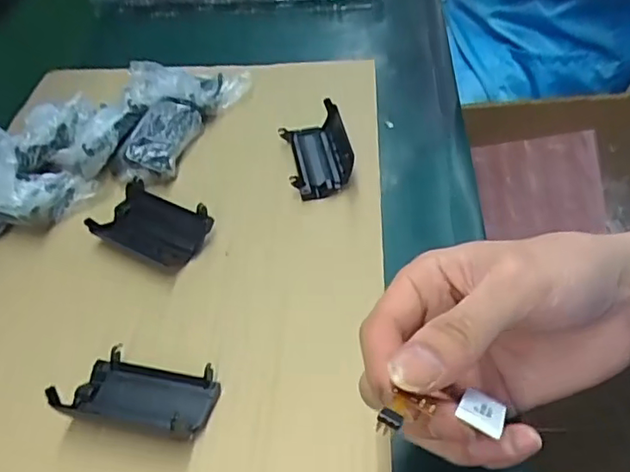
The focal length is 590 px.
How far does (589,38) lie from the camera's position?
0.818 metres

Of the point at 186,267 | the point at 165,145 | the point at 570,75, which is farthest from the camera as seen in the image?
the point at 570,75

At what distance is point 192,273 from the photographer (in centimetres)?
38.0

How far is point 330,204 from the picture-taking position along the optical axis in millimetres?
412

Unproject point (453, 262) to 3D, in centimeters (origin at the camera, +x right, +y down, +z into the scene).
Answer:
(6.0, 1.1, 25.1)

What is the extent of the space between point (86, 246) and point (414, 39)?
340 mm

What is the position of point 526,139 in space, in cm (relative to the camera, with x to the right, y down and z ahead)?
(26.1, -12.0, 71.5)

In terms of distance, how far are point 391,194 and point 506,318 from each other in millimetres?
223

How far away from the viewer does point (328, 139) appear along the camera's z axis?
444 millimetres

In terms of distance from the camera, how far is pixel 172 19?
632mm

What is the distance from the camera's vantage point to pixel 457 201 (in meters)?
0.434

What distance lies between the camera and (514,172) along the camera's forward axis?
71.1cm

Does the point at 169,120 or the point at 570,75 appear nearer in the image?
the point at 169,120

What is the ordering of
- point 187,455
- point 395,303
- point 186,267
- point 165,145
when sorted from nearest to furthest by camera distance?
1. point 395,303
2. point 187,455
3. point 186,267
4. point 165,145

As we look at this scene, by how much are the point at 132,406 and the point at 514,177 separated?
1.824 feet

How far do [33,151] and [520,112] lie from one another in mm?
542

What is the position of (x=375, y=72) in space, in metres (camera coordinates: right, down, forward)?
(0.055, -0.148, 0.529)

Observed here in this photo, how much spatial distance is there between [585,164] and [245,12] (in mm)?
407

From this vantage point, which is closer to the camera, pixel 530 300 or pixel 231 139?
pixel 530 300

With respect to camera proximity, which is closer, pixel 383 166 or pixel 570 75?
pixel 383 166

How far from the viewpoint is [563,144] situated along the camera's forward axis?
0.667m

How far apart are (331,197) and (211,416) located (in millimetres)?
175

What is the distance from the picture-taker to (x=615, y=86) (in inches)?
33.28
